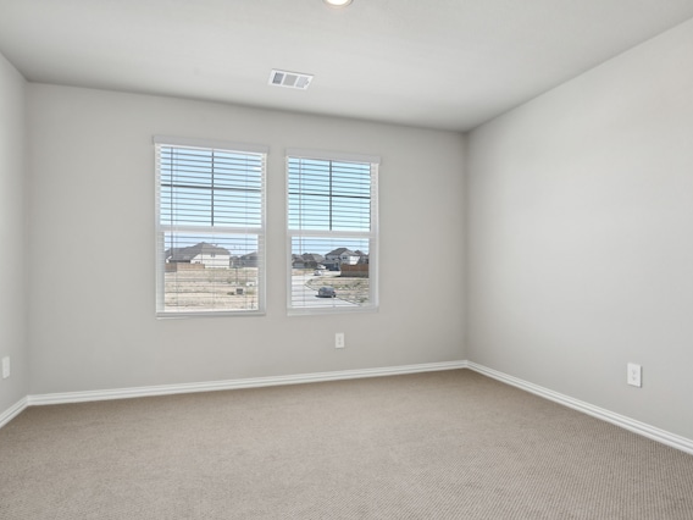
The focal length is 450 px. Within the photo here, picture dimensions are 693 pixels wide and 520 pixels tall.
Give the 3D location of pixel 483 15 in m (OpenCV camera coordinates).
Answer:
(0.76, -1.36, 2.50)

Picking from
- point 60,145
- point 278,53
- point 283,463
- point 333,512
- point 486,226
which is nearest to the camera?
point 333,512

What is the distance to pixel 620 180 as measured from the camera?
9.69 feet

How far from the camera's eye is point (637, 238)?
2828 millimetres

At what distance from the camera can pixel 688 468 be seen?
2.31m

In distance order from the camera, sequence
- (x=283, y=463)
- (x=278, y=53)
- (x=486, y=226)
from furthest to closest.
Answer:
(x=486, y=226) > (x=278, y=53) > (x=283, y=463)

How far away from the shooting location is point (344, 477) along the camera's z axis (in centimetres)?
226

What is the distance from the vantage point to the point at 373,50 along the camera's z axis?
293cm

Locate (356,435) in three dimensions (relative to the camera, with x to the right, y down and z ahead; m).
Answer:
(0.07, 1.09, 2.82)

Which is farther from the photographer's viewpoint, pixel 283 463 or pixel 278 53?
pixel 278 53

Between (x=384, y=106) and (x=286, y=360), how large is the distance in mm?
2397

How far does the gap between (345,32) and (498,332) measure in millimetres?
2890

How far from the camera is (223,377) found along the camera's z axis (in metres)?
3.89

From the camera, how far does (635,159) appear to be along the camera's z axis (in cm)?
285

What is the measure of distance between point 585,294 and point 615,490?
4.88ft

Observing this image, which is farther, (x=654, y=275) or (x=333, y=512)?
(x=654, y=275)

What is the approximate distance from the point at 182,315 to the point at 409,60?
265 cm

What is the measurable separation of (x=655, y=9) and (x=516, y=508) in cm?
265

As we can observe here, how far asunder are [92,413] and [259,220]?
1923mm

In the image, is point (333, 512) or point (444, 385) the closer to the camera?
point (333, 512)

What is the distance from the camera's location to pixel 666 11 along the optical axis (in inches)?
95.7

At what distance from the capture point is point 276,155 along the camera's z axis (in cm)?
405

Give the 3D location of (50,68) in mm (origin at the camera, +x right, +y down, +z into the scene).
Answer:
(-2067, -1336, 3240)
